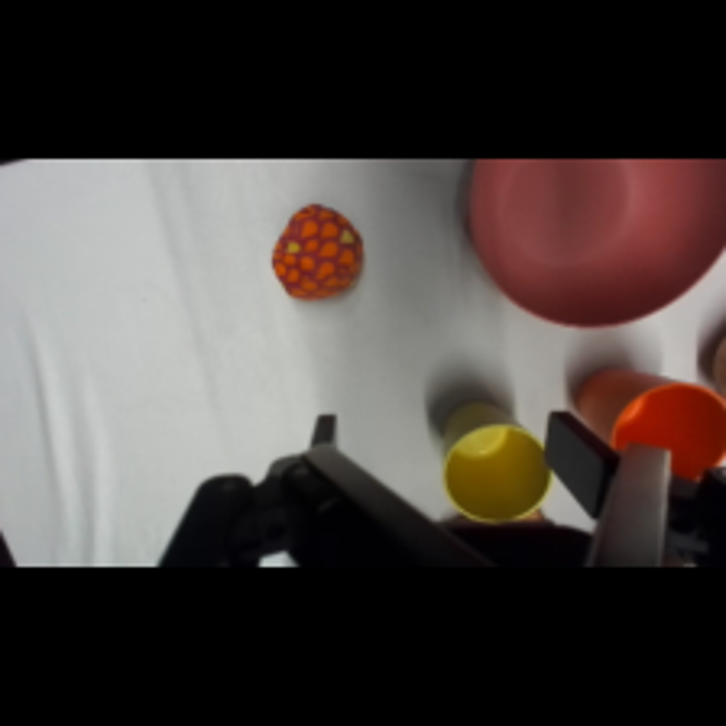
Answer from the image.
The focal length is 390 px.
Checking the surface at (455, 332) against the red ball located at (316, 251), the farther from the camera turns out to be the surface at (455, 332).
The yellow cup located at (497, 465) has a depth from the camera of 34.3 cm.
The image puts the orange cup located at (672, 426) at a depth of 31.3 cm.
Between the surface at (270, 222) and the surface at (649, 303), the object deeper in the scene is the surface at (270, 222).
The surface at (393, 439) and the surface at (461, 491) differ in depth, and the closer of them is the surface at (461, 491).
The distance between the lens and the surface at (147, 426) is 38.4 cm.
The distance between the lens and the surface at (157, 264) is 34.5 cm.
